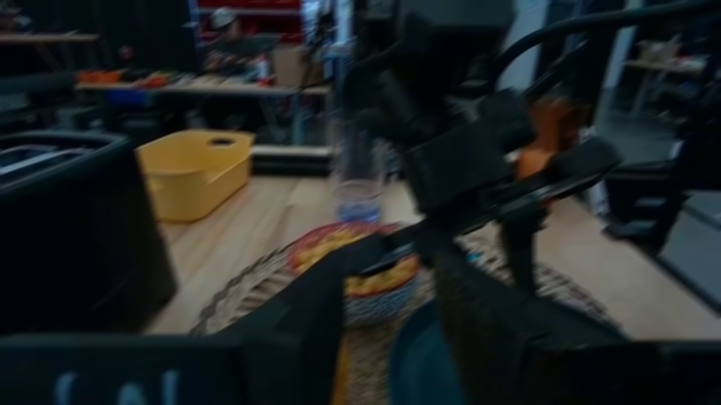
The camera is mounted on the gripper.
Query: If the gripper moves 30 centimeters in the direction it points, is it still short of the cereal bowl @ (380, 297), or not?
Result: no
